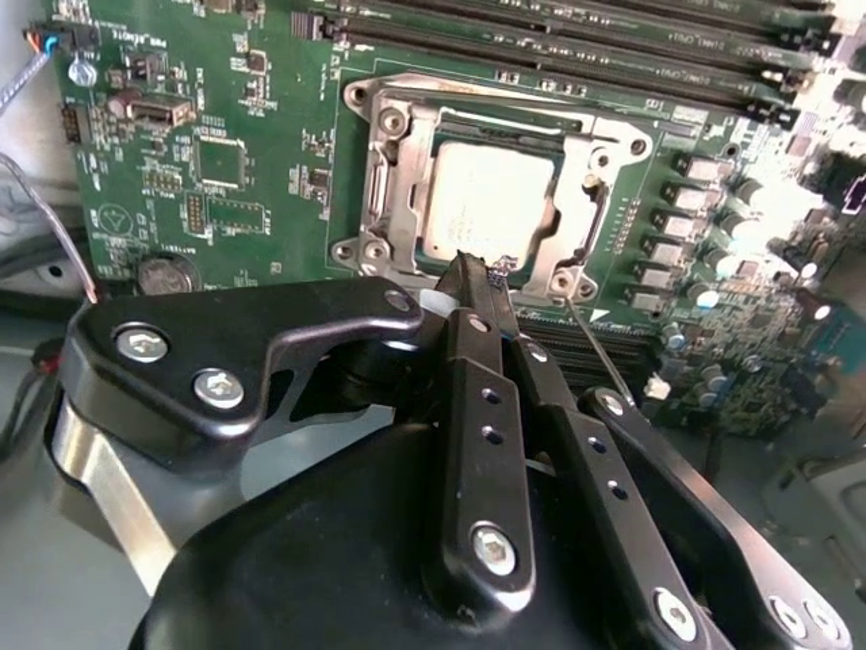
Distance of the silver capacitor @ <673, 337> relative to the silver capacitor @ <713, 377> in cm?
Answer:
Just about 3 centimeters.
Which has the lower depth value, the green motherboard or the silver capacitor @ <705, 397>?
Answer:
Pretty sure it's the green motherboard.
